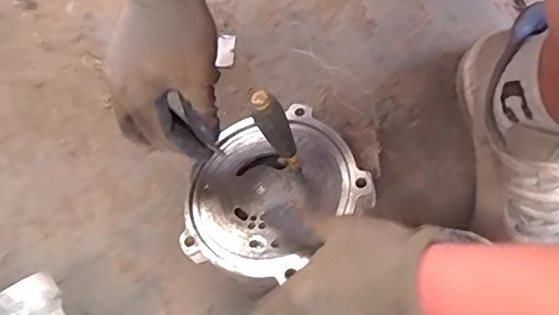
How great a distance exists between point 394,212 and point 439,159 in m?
0.079

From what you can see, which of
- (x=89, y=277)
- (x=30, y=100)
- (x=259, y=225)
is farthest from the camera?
(x=30, y=100)

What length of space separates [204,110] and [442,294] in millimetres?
232

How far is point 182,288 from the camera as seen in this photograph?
525 millimetres

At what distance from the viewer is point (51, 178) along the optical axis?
560mm

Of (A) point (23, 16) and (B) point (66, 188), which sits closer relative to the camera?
(B) point (66, 188)

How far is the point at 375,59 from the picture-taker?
1.991 ft

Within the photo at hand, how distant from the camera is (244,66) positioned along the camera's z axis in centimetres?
59.5

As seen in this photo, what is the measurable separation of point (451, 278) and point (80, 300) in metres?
0.362

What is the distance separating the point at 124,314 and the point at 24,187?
0.563ft

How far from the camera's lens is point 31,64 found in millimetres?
603

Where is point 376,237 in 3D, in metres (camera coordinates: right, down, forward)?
(0.067, 0.055, 0.369)

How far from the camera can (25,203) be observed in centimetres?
54.9

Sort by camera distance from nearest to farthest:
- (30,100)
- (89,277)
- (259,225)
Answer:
(259,225), (89,277), (30,100)

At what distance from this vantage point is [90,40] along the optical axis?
2.022 feet

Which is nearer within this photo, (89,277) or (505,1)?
(89,277)

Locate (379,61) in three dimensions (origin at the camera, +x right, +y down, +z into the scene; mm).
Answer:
(114, -109, 606)

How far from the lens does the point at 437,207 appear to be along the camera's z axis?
54.5 centimetres

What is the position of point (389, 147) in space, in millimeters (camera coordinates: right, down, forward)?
(117, -10, 567)

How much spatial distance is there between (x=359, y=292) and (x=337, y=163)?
0.146m

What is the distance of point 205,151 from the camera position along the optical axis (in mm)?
460

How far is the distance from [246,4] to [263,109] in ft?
0.957

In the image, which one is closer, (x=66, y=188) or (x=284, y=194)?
(x=284, y=194)
